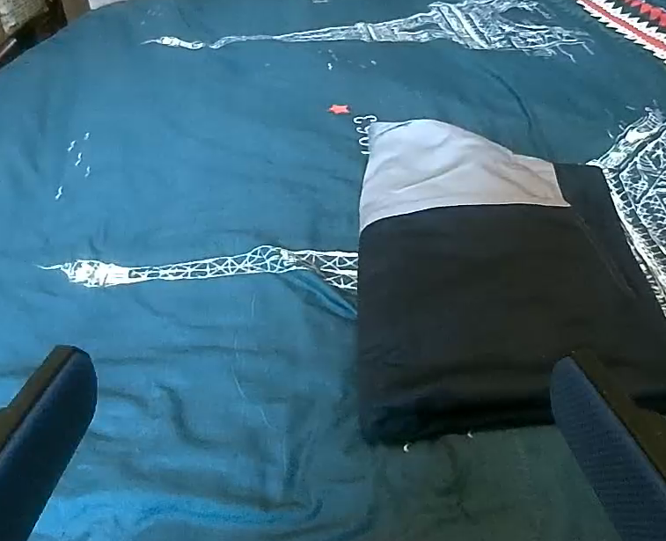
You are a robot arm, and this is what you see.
Check whether the point at [393, 157] lies at a greater depth than the point at [175, 129]. True or false? Answer: false
Tell me the distance from the viewpoint to the point at [209, 497]. Use inches. Use a full sentence. Answer: Along the camera's viewing axis, the point at [209, 497] is 13.3 inches out.
How much farther into the scene does the point at [283, 350] lie than the point at [546, 360]? Use inches. Use a full sentence. Answer: Relative to the point at [546, 360], the point at [283, 350] is further back by 2.5 inches.
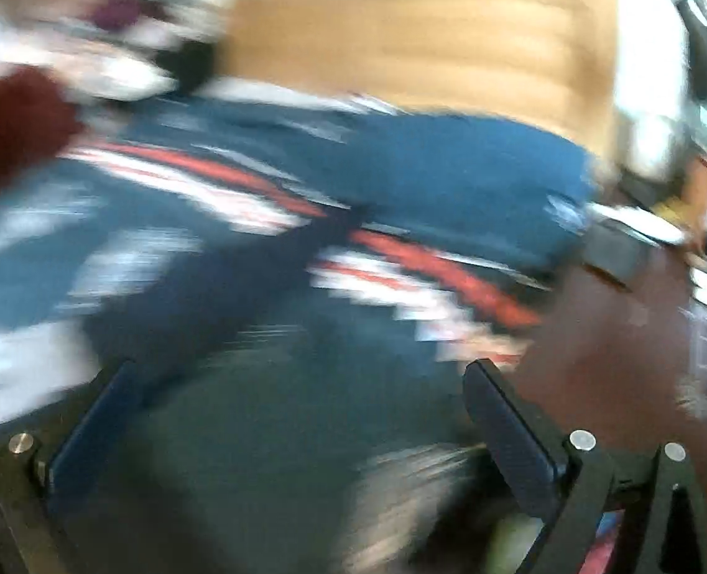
Check whether the point at [2, 202] lies at a greater depth than the point at [91, 19]. True or false? Answer: false
Tell me the distance from the viewpoint to the point at [227, 205]. Use inches. Use a full sentence. Answer: Along the camera's viewing axis, the point at [227, 205] is 26.6 inches out.
How much farther into the scene does the point at [538, 156] lie than the point at [441, 389]? Use inches. Use a full sentence. Answer: Relative to the point at [441, 389], the point at [538, 156] is further back by 6.6 inches.
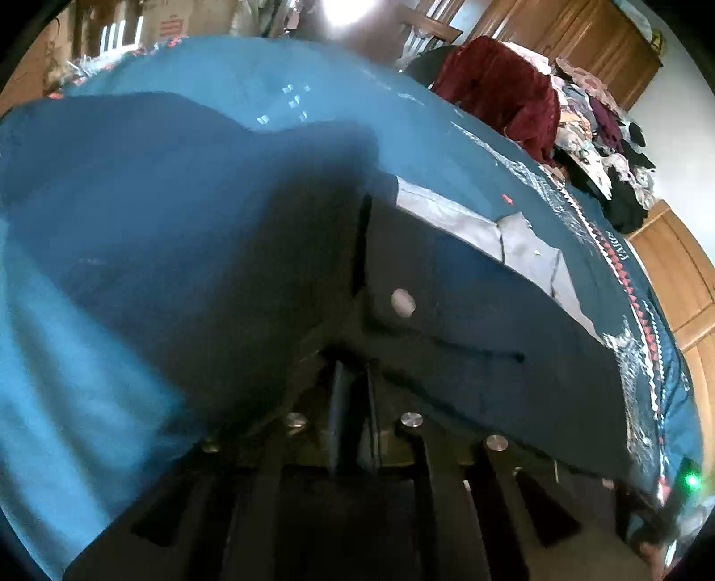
Check whether the point at [183, 285] lies at a greater depth than the point at [426, 267]. True or false? Answer: false
Tell me the distance from the viewpoint to the point at [262, 278]. Use inches. Use a full sentence. Answer: Along the camera's viewing axis, the point at [262, 278] is 5.5 inches out.
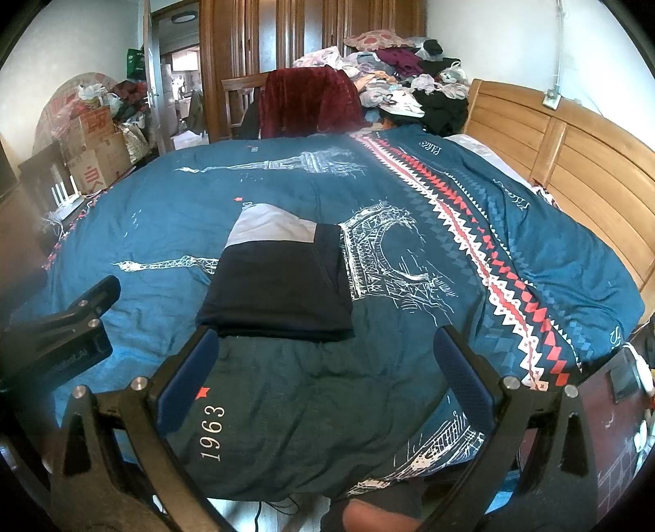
Check whether the point at [269, 88] lies at a greater depth than the point at [332, 452]. True or false? Answer: true
Tell me the distance from the viewpoint to the point at [462, 272]. Use inches. Use a full sentence. Answer: Along the camera's viewing axis, the point at [462, 272] is 18.9 inches out.
